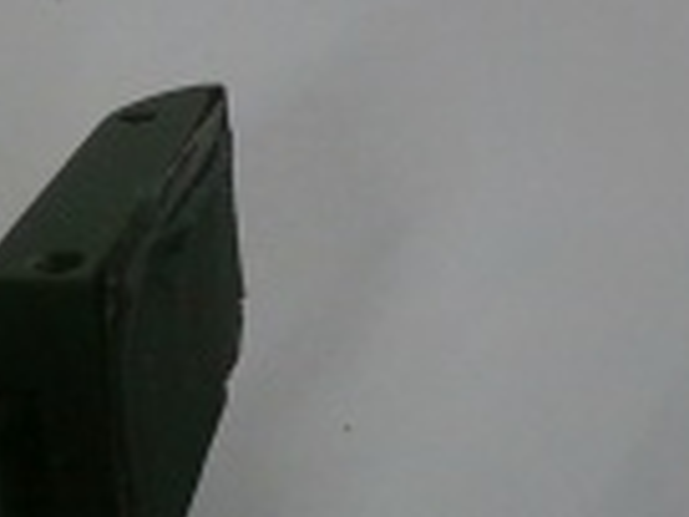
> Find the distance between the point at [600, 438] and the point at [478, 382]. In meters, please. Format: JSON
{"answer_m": 0.021}
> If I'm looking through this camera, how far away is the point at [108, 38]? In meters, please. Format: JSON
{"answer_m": 0.172}
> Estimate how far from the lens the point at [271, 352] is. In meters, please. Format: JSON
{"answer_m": 0.162}
